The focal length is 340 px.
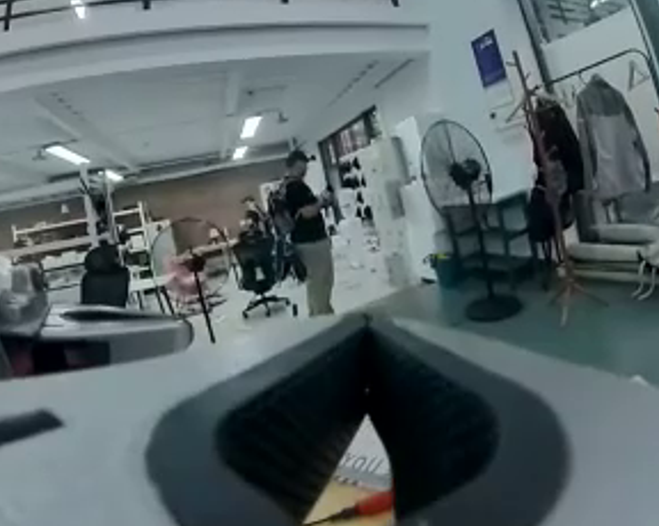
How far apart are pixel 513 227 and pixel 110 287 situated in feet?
9.523

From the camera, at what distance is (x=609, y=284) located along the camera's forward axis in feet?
6.646

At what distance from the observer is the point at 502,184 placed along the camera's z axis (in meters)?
2.746

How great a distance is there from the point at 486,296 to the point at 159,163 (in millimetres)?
4808

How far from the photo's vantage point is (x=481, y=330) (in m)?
2.225

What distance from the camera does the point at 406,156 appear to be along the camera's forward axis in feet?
11.226

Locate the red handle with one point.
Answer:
[371, 504]

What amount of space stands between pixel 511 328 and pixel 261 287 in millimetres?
3007

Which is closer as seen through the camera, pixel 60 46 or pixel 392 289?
pixel 60 46

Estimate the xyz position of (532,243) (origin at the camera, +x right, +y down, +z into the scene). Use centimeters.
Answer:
(167.4, -8.5, 263.2)

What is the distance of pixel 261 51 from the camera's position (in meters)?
2.409

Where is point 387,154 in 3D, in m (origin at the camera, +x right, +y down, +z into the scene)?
(0.613, -1.137, 3.506)

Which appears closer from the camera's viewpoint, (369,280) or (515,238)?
(515,238)

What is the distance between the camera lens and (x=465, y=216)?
300.9 centimetres

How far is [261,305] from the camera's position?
4707mm

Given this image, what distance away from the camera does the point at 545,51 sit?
2091mm

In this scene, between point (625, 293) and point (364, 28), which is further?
point (364, 28)

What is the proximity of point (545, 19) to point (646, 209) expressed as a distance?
1.713 meters
